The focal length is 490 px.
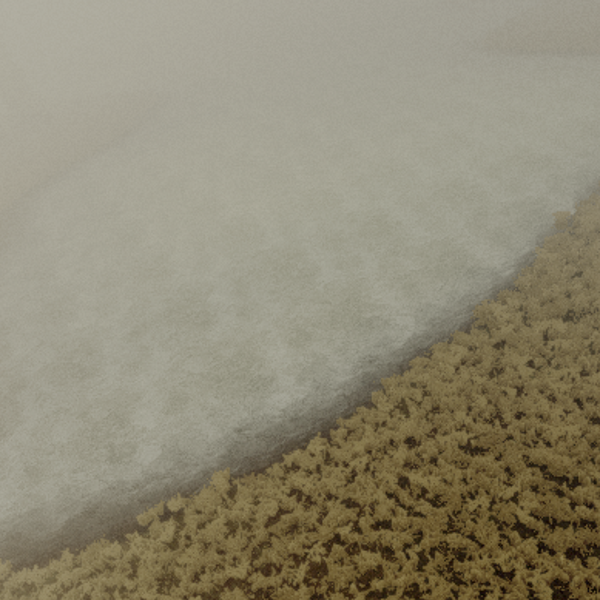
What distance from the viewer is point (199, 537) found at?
11488mm

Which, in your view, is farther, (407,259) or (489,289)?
(407,259)

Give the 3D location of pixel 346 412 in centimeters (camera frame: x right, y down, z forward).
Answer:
(141, 352, 1496)

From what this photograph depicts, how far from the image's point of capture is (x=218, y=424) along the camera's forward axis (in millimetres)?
15454

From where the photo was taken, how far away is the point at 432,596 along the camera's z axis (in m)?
9.82

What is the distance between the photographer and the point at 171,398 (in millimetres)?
16939

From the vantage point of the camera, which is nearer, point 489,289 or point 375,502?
point 375,502

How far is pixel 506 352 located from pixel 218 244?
16.1 meters

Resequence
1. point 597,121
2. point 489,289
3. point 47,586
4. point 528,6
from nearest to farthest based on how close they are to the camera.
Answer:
1. point 47,586
2. point 489,289
3. point 597,121
4. point 528,6

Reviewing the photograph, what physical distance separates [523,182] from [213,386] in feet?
63.8

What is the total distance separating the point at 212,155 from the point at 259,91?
57.3 ft

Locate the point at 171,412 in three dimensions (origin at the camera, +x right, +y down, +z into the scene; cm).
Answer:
(-441, 390, 1634)

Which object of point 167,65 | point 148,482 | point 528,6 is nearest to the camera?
point 148,482

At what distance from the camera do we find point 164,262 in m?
25.7

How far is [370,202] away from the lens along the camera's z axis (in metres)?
28.1

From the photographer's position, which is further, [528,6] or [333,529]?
[528,6]

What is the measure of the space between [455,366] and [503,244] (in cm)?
846

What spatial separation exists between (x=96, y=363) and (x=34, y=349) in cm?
357

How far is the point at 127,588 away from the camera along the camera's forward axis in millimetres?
10696
